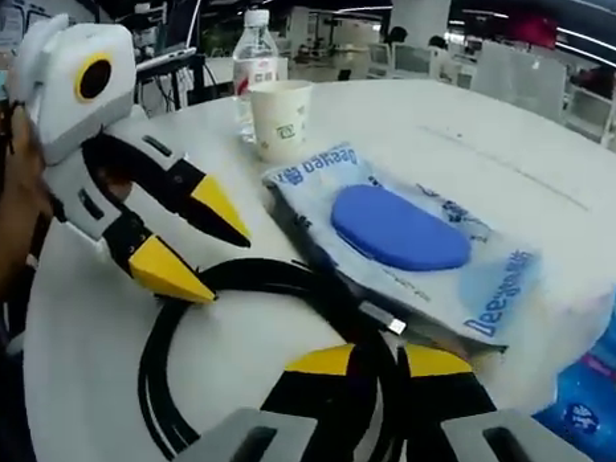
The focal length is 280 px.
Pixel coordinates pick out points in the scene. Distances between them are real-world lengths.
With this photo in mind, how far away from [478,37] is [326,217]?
3.833m

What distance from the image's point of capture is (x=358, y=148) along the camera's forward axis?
33.5 centimetres

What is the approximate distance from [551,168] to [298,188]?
14.82 inches

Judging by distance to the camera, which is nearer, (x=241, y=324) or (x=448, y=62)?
(x=241, y=324)

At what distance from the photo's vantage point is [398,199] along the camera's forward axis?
21.6cm

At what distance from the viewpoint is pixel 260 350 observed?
140mm

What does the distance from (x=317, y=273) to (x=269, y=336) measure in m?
0.047

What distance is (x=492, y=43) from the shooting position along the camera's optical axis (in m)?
0.891

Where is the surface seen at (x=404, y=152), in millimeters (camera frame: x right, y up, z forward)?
(117, 97, 325)

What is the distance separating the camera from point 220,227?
167mm

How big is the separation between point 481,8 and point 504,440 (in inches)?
206.47

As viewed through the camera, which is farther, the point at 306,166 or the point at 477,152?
the point at 477,152

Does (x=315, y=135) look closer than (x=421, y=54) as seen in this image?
Yes

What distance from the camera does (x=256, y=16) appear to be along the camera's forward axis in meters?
0.268

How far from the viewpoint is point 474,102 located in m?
0.630

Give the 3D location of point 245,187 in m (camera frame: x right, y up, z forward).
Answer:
(-0.063, 0.042, 0.274)

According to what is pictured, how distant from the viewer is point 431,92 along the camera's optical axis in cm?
69.6

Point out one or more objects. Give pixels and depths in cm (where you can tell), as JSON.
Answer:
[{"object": "paper cup", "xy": [280, 118], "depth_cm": 26.8}, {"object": "water bottle", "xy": [255, 66]}]
